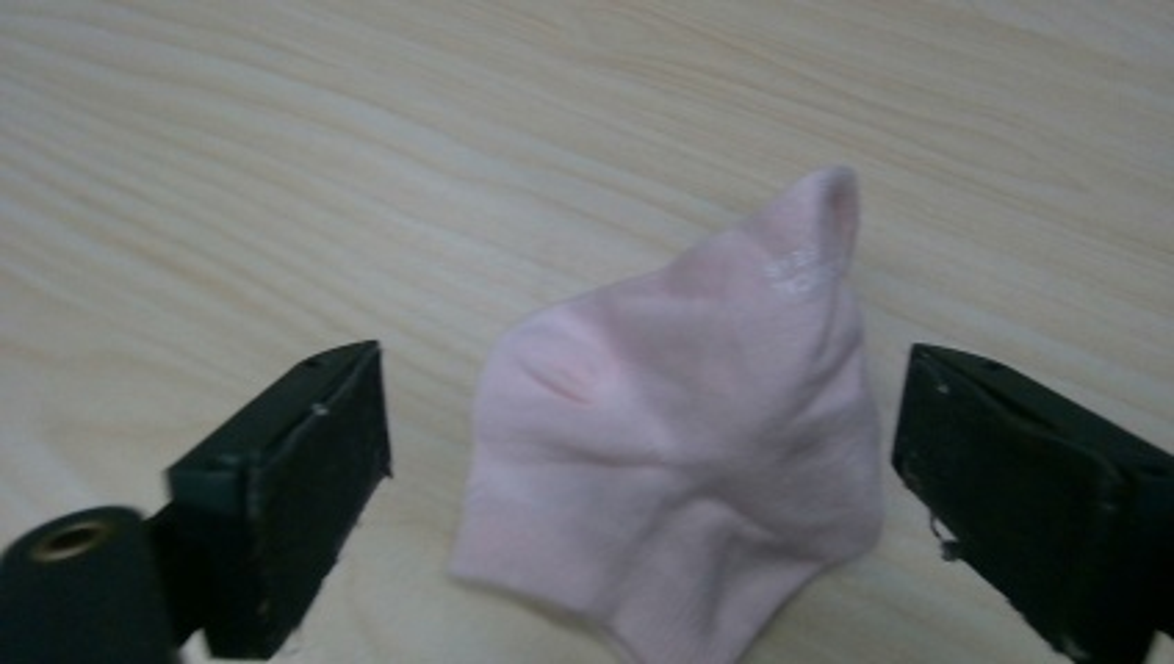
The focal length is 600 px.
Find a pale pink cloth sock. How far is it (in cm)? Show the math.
Pixel: (674, 480)
Edge pixels: (477, 441), (874, 407)
Size in the image = sqrt((874 - 477)^2 + (441 - 407)^2) = 398 px
Actual size: about 9.3 cm
Distance from the camera = focal length * actual size / size in the image = 600 * 9.3 / 398 = 14.0 cm
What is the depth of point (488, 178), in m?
0.181
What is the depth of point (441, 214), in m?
0.178
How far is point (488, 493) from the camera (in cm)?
14.4
